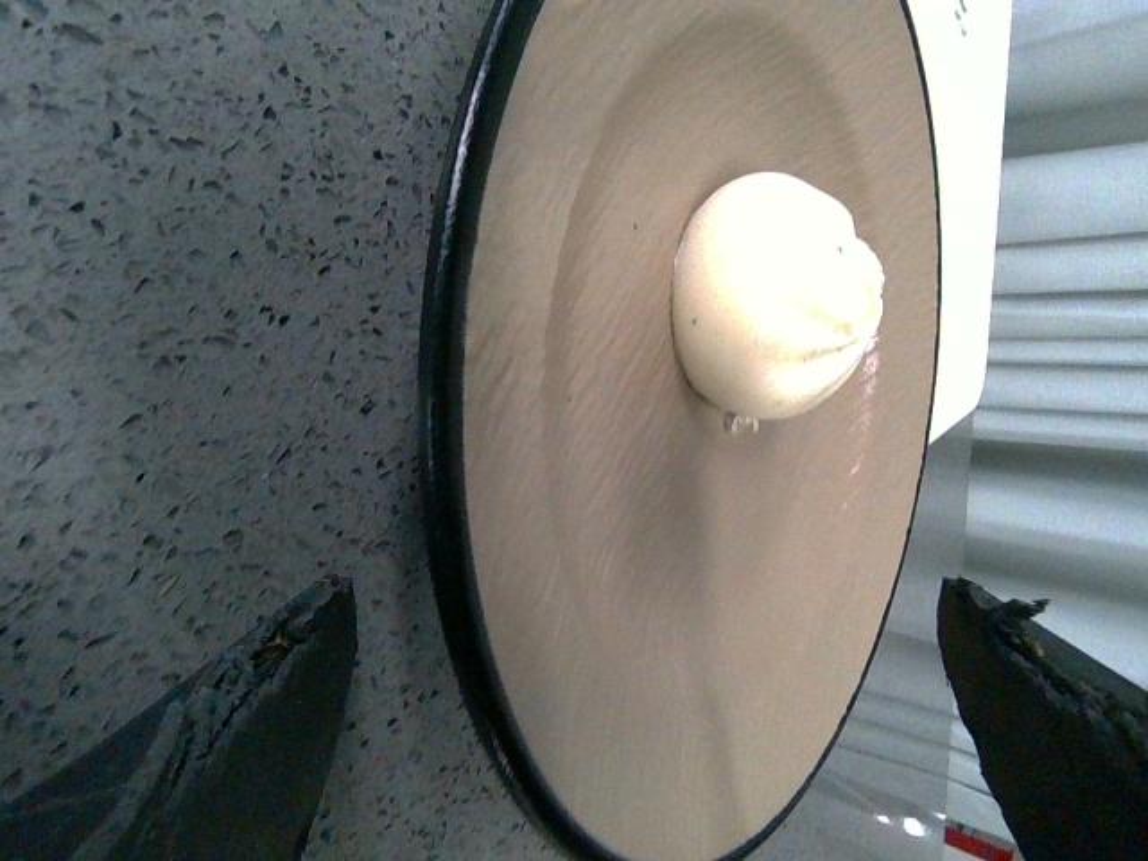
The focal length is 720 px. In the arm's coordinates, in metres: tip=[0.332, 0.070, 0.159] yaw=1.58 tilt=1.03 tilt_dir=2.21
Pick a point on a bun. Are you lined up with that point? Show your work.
Bun: at (777, 296)
Spot straight below the gripper: (545, 585)
Error right in the image ≈ 0.055 m
Error up in the image ≈ 0.052 m
Image right, in the arm's axes = (cos(yaw), sin(yaw)) = (cos(1.58), sin(1.58)) = (-0.009, 1.000)
Image up, in the arm's axes = (-sin(yaw), cos(yaw)) = (-1.000, -0.009)
Move = error right × image right + error up × image up = 0.055 × (-0.009, 1.000) + 0.052 × (-1.000, -0.009) = (-0.052, 0.055) m
Target = tip + move = (0.332, 0.070) + (-0.052, 0.055) = (0.280, 0.125) m
Distance to move = √((-0.052)² + 0.055²) = 0.076 m
Lined up (within 0.02 m)? 0.076 ≥ 0.02, so no
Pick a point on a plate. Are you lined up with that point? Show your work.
Plate: at (612, 594)
Spot straight below the gripper: (545, 585)
Error right in the image ≈ 0.040 m
Error up in the image ≈ -0.009 m
Image right, in the arm's axes = (cos(yaw), sin(yaw)) = (cos(1.58), sin(1.58)) = (-0.009, 1.000)
Image up, in the arm's axes = (-sin(yaw), cos(yaw)) = (-1.000, -0.009)
Move = error right × image right + error up × image up = 0.040 × (-0.009, 1.000) + (-0.009) × (-1.000, -0.009) = (0.009, 0.040) m
Target = tip + move = (0.332, 0.070) + (0.009, 0.040) = (0.341, 0.110) m
Distance to move = √(0.009² + 0.040²) = 0.041 m
Lined up (within 0.02 m)? 0.041 ≥ 0.02, so no
